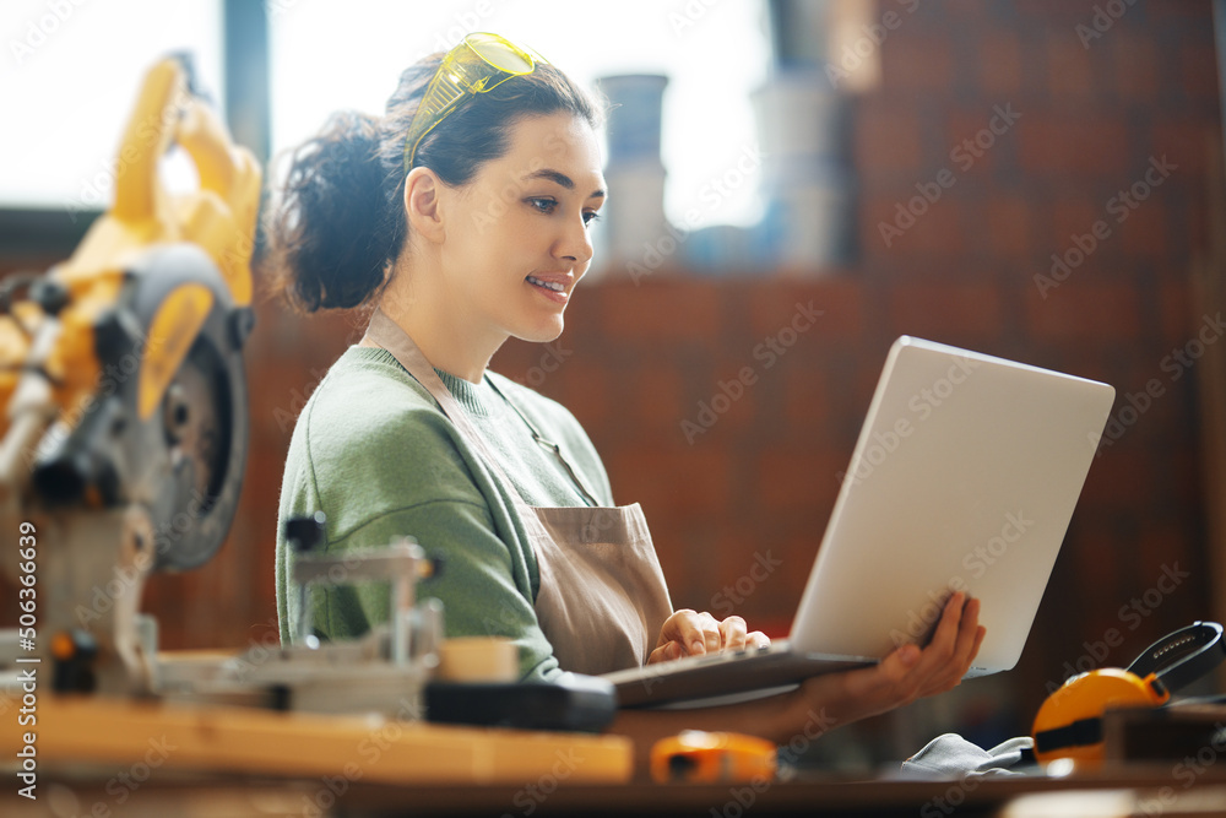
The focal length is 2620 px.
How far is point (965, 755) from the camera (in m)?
1.933
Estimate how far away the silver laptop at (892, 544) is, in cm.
178.0
